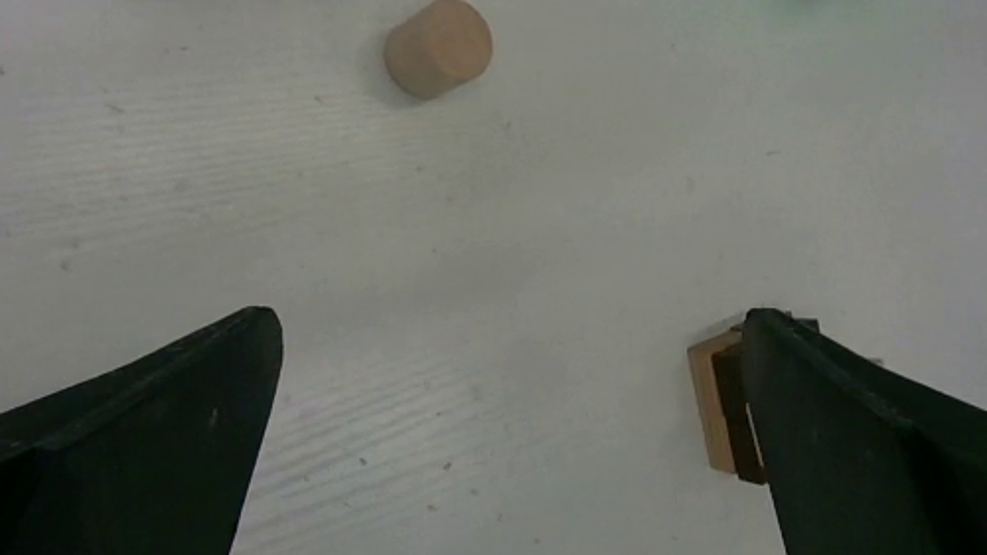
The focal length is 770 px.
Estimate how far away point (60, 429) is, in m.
0.088
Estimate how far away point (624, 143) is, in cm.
35.2
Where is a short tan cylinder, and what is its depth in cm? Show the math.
Position in the image: (439, 50)
Edges: (394, 80), (484, 20)
Apparent size = √((484 - 394)² + (80 - 20)²) = 108 px
Real size ≈ 3.9 cm
Distance from the camera = focal length · real size / apparent size = 770 · 3.9 / 108 = 27.8 cm
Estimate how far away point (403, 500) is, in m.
0.276
